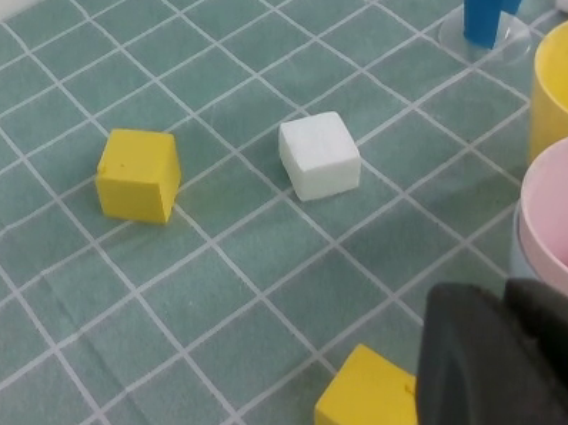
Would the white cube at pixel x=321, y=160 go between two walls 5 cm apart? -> yes
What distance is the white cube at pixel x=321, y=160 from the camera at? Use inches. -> That's 17.8 in.
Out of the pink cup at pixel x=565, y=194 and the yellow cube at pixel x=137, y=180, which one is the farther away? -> It would be the yellow cube.
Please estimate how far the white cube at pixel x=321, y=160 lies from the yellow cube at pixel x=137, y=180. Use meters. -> Just about 0.096 m.
